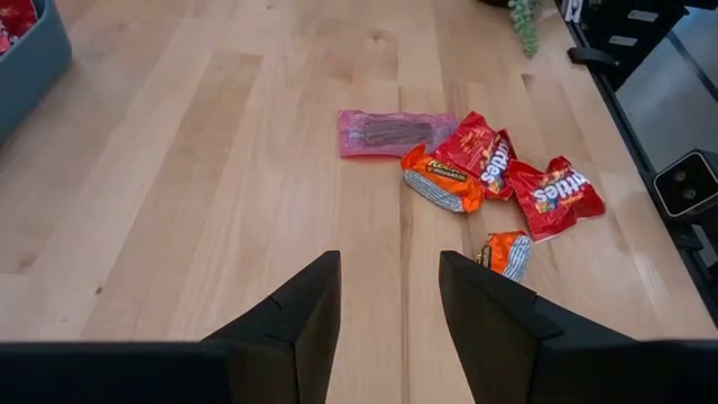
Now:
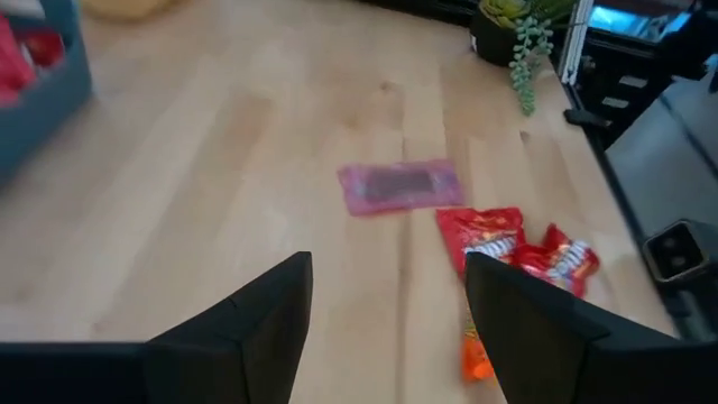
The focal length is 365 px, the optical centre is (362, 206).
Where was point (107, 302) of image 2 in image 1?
[109, 265]
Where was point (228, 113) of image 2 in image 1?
[216, 73]
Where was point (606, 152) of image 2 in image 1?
[615, 94]
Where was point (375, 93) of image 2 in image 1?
[367, 43]
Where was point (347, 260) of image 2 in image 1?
[347, 213]
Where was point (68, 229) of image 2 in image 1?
[63, 197]
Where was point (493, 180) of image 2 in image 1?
[494, 124]
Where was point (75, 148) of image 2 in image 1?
[62, 117]
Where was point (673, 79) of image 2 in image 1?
[685, 9]
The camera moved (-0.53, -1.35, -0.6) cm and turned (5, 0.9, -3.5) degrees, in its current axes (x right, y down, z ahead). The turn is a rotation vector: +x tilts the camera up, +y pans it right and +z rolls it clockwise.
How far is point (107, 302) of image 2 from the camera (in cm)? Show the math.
Same point in image 1: (109, 265)
Lens distortion: small
With the camera's turn undone = (109, 265) rotated by (-5, -0.9, 3.5) degrees = (92, 283)
Shift in y = 283 - 302 = -19 px
Pixels from centre = 283 - 206 = 77 px
Depth = (focal length * move down - pixels from centre * move ahead) / shift = (365 * (-1.35) - 77 * (-0.6)) / (-19) = (-492.75 - (-46.2)) / (-19) = -446.55 / (-19) = 23.5 cm
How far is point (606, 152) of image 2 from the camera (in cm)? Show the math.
Same point in image 1: (615, 94)
Lens distortion: small
With the camera's turn undone = (615, 94) rotated by (-5, -0.9, 3.5) degrees = (607, 144)
Shift in y = 144 - 152 = -8 px, too small to triangulate
Depth ≈ 43.6 cm
